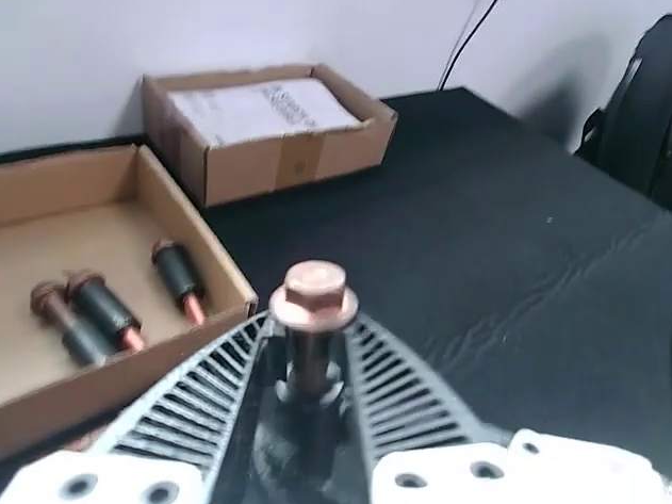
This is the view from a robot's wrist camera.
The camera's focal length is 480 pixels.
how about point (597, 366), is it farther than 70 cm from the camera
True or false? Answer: false
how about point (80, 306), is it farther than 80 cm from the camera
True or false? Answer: false
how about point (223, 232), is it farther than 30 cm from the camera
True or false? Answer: true
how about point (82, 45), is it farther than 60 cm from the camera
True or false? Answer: false
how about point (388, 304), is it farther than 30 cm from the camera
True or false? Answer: true
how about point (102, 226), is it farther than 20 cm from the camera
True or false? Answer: true
